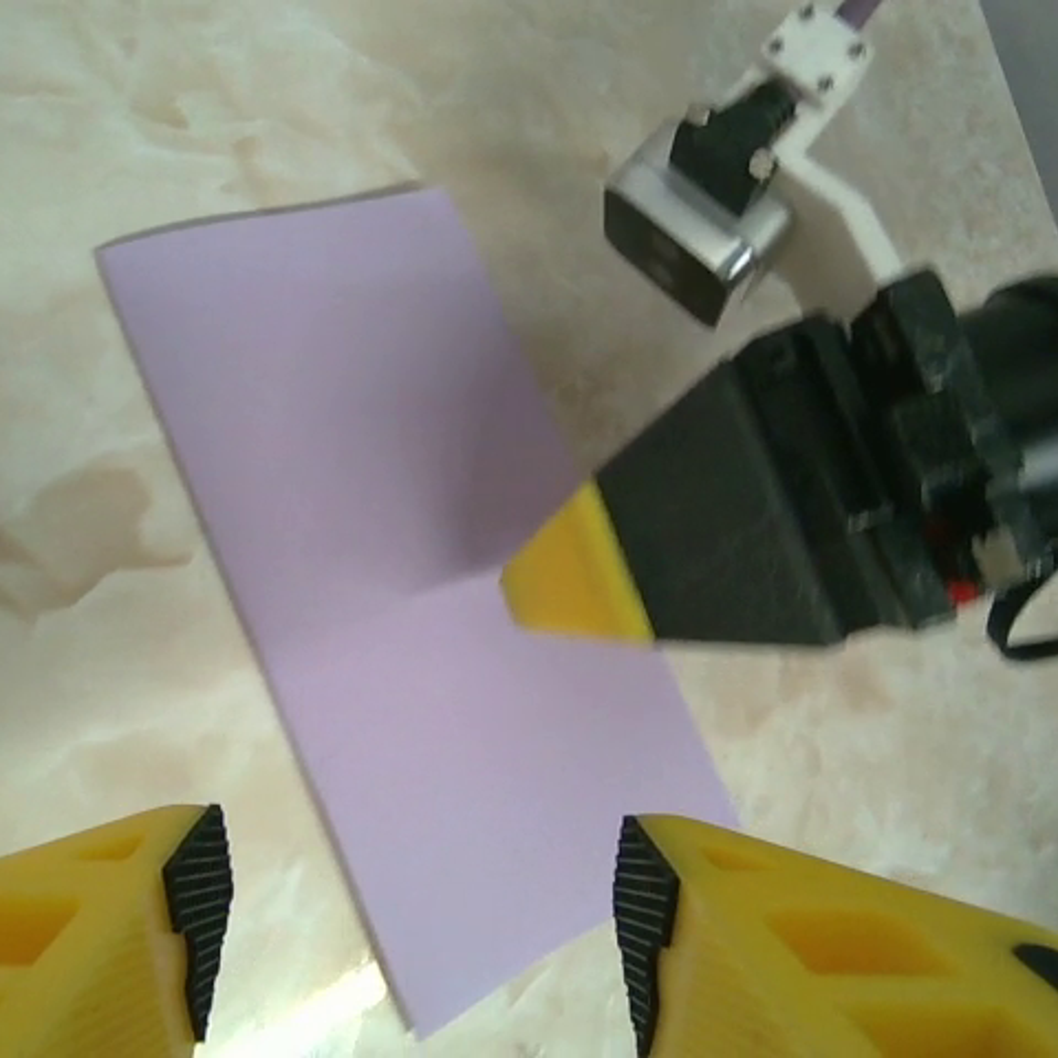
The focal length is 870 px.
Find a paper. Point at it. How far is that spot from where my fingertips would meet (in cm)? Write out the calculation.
Where the fingertips would meet: pixel (424, 853), depth ≈ 9.4 cm
Paper: pixel (371, 450), depth ≈ 22.7 cm
Ahead = object depth − fingertip depth = 22.7 − 9.4 = 13.3 cm
Right of the fingertips ≈ -1.3 cm
Down from the fingertips ≈ -5.7 cm
Distance = √(ahead² + right² + down²) = √(13.3² + (-1.3)² + (-5.7)²) = 14.5 cm
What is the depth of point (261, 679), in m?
0.200
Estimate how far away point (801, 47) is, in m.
0.186
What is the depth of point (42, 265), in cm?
19.1
